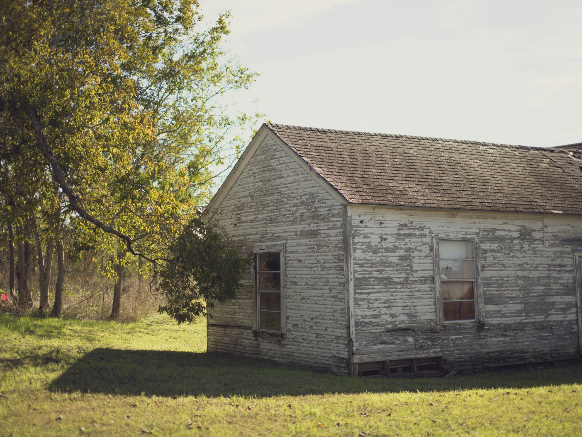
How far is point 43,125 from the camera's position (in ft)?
39.6

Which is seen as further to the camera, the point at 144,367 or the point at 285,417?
the point at 144,367

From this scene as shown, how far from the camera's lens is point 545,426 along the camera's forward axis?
295 inches

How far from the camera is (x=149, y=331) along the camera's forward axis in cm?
1935

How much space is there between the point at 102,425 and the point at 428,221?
8336 mm

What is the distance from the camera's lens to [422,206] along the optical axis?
12.3 meters

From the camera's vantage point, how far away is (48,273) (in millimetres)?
19821

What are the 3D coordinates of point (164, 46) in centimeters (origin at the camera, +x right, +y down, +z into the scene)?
(-513, -700, 2204)

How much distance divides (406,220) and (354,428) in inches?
241

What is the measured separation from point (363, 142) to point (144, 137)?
6.14 meters

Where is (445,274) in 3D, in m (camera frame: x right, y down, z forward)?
(3.66, 1.34, 12.79)

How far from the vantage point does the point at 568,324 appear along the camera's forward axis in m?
14.1

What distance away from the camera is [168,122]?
23130mm

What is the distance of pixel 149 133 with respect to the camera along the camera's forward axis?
560 inches

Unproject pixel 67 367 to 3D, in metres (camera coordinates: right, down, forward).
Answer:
(-4.33, 2.88, 10.49)

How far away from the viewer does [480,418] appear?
7.84m

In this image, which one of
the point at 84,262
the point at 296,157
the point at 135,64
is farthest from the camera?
the point at 84,262

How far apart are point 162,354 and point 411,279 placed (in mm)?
6154

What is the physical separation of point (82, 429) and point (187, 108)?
719 inches

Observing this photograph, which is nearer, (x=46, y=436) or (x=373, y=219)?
(x=46, y=436)

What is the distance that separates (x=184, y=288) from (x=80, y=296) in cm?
1179

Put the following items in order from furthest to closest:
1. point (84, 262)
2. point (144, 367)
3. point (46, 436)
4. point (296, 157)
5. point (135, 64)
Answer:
1. point (84, 262)
2. point (135, 64)
3. point (296, 157)
4. point (144, 367)
5. point (46, 436)

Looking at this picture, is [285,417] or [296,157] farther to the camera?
[296,157]
